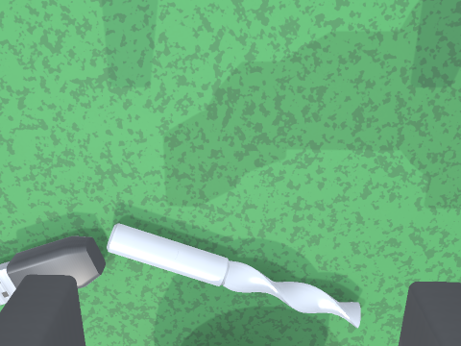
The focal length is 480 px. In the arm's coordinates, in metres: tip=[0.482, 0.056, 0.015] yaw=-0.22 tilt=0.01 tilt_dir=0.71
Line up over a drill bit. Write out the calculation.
Drill bit: at (223, 272)
Going straight down, the gripper lands at: (239, 207)
Error right in the picture ≈ -0.005 m
Error up in the picture ≈ -0.018 m
Picture right, in the arm's axes = (cos(yaw), sin(yaw)) = (cos(-0.22), sin(-0.22)) = (0.976, -0.218)
Picture up, in the arm's axes = (-sin(yaw), cos(yaw)) = (0.218, 0.976)
Move = error right × picture right + error up × picture up = -0.005 × (0.976, -0.218) + (-0.018) × (0.218, 0.976) = (-0.009, -0.016) m
Goal = tip + move = (0.482, 0.056) + (-0.009, -0.016) = (0.473, 0.040) m
Distance to move = √((-0.009)² + (-0.016)²) = 0.018 m
Lined up already (within 0.02 m)? 0.018 < 0.02, so yes
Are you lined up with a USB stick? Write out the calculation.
USB stick: at (44, 260)
Going straight down, the gripper lands at: (239, 207)
Error right in the picture ≈ -0.059 m
Error up in the picture ≈ -0.013 m
Picture right, in the arm's axes = (cos(yaw), sin(yaw)) = (cos(-0.22), sin(-0.22)) = (0.976, -0.218)
Picture up, in the arm's axes = (-sin(yaw), cos(yaw)) = (0.218, 0.976)
Move = error right × picture right + error up × picture up = -0.059 × (0.976, -0.218) + (-0.013) × (0.218, 0.976) = (-0.060, 0.000) m
Goal = tip + move = (0.482, 0.056) + (-0.060, 0.000) = (0.422, 0.056) m
Distance to move = √((-0.060)² + 0.000²) = 0.060 m
Lined up (within 0.02 m)? 0.060 ≥ 0.02, so no
